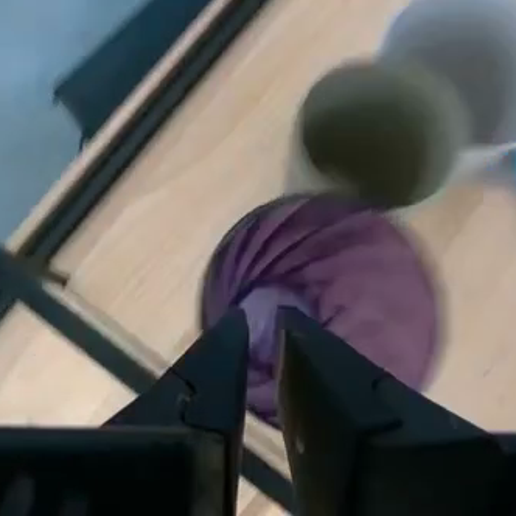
sideways + vertical offset from gripper axis to the mug at (x=421, y=117)
In inches, please. A rough figure will do. Tell me briefly. Answer: 3 inches to the right and 1 inch up, roughly.
Along the direction of approach, how far does the mug at (x=421, y=117) lie ahead of the tips? In inches, please. A rough figure will do. Tell me briefly. Answer: Looks like 6 inches.
